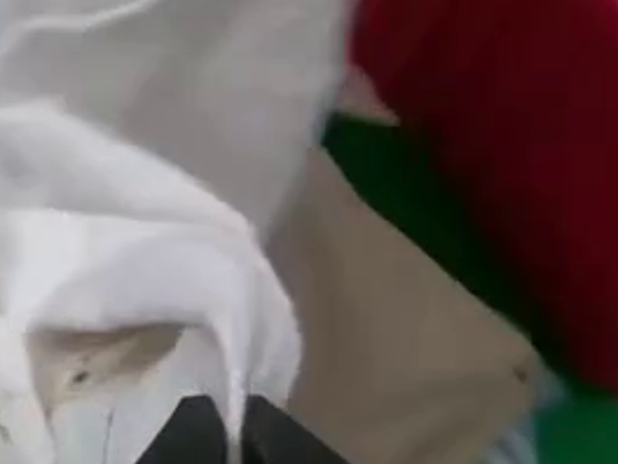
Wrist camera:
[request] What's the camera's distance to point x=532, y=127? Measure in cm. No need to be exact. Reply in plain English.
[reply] Looks like 42 cm.
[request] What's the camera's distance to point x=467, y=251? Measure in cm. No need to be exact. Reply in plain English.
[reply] Looks like 50 cm.
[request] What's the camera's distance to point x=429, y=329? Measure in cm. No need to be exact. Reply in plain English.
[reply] Looks like 40 cm.
